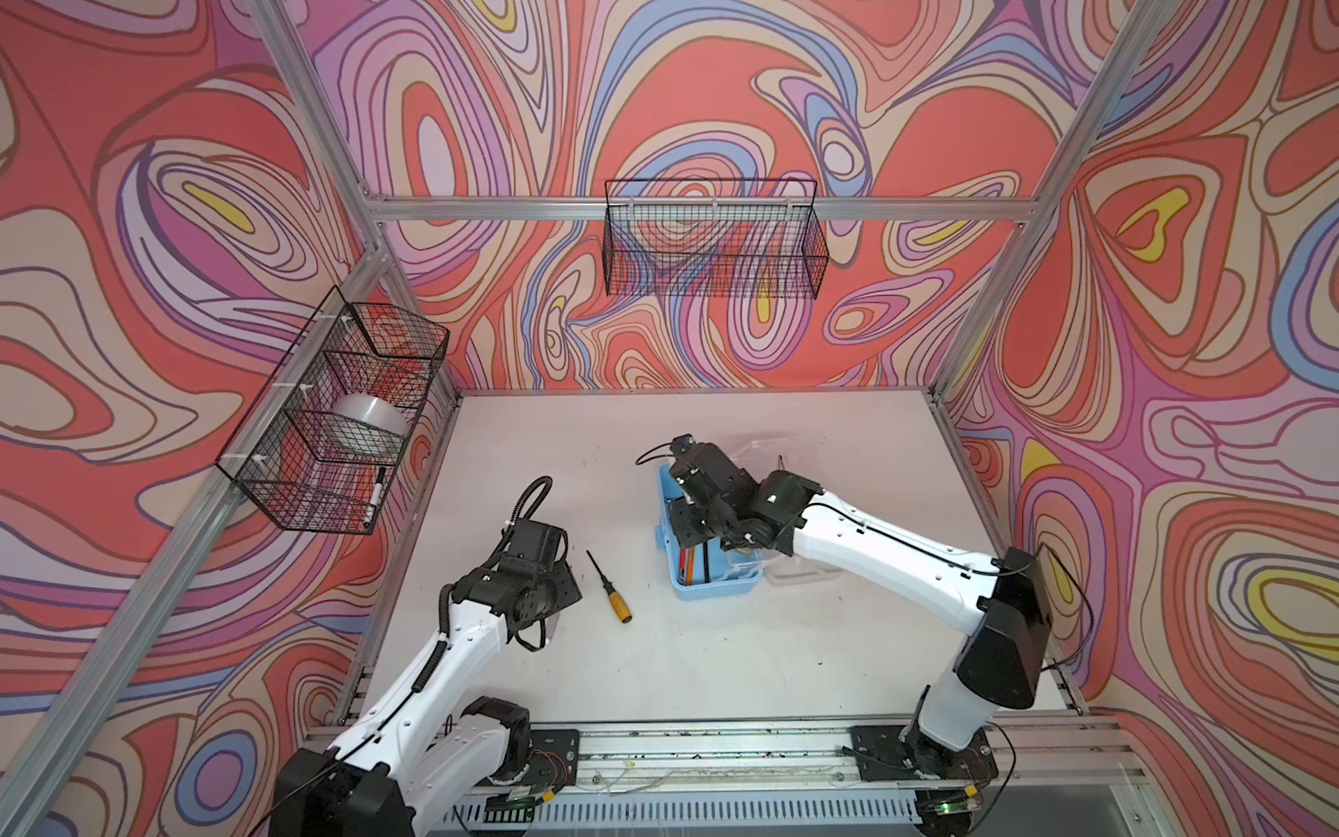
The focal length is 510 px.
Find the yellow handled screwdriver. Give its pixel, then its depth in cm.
(621, 610), 88.1 cm
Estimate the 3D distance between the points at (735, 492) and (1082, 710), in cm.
75.2
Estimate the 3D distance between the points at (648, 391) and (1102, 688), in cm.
101.3
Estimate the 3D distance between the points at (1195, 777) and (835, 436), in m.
0.737
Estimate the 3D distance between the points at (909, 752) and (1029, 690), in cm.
36.5
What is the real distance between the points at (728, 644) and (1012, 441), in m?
0.691
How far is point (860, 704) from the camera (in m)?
0.802
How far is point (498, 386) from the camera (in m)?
1.275
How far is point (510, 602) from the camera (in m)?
0.568
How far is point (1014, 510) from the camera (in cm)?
101.9
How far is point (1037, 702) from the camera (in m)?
0.455
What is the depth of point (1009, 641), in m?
0.414
